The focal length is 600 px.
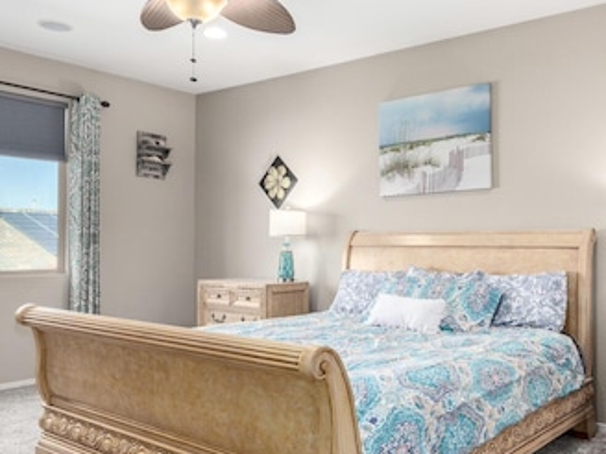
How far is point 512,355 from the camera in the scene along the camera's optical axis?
287 centimetres

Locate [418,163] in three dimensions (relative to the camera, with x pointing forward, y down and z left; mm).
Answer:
(4573, -488, -900)

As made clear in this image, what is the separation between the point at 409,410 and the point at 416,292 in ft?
5.98

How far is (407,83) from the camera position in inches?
185

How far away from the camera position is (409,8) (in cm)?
394

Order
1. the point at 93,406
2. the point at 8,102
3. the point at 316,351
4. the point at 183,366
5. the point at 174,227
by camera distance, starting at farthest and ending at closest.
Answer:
the point at 174,227
the point at 8,102
the point at 93,406
the point at 183,366
the point at 316,351

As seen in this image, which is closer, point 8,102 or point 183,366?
point 183,366

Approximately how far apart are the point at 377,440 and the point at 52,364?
6.28ft

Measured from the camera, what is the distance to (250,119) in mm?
5963

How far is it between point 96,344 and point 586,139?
311 centimetres

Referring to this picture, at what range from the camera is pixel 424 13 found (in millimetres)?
4025

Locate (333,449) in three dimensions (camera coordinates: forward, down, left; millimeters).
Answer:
(1834, 683, -99)

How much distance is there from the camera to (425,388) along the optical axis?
225 centimetres

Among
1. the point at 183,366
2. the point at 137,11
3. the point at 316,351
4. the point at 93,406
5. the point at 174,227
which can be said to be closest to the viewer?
the point at 316,351

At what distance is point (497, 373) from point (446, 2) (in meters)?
2.41

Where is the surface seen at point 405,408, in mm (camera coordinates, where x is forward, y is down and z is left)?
(2079, 641, -366)

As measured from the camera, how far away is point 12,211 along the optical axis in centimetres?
529

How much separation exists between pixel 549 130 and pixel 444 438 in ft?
8.17

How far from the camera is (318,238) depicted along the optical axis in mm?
5344

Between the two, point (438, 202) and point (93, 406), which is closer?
point (93, 406)

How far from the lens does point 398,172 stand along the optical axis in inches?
185

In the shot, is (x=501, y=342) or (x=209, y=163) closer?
(x=501, y=342)

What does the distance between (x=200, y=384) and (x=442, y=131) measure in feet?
9.36
